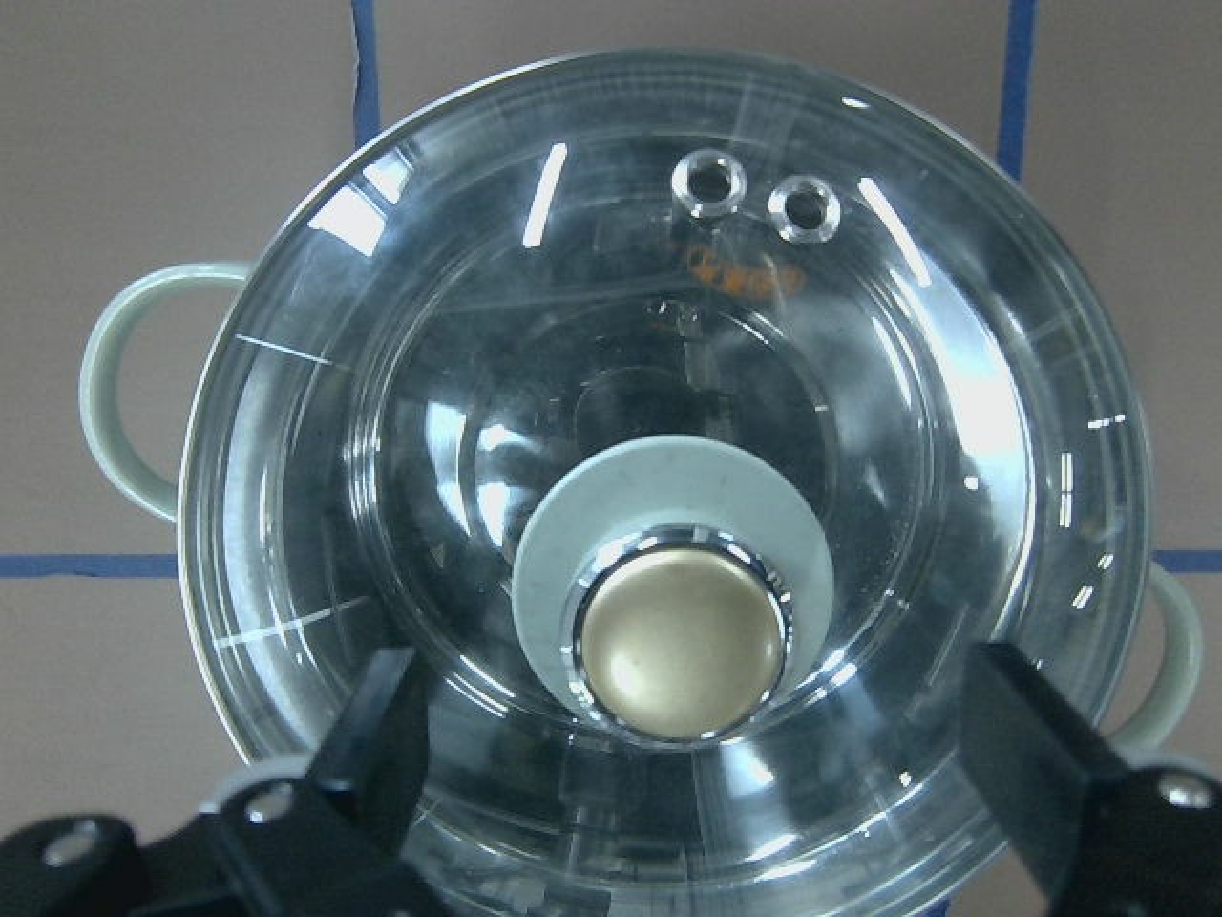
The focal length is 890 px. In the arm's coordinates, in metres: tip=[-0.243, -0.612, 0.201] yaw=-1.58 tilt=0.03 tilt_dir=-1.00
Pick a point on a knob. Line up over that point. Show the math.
Knob: at (684, 639)
Going straight down, the gripper lands at: (690, 668)
Offset right in the picture ≈ -0.001 m
Offset up in the picture ≈ 0.006 m
Picture right, in the arm's axes = (cos(yaw), sin(yaw)) = (cos(-1.58), sin(-1.58)) = (-0.009, -1.000)
Picture up, in the arm's axes = (-sin(yaw), cos(yaw)) = (1.000, -0.009)
Move = offset right * picture right + offset up * picture up = -0.001 * (-0.009, -1.000) + 0.006 * (1.000, -0.009) = (0.006, 0.001) m
Target = tip + move = (-0.243, -0.612) + (0.006, 0.001) = (-0.237, -0.611) m
Distance to move = sqrt(0.006^2 + 0.001^2) = 0.006 m
Lined up to begin with (within 0.02 m)? 0.006 < 0.02, so yes
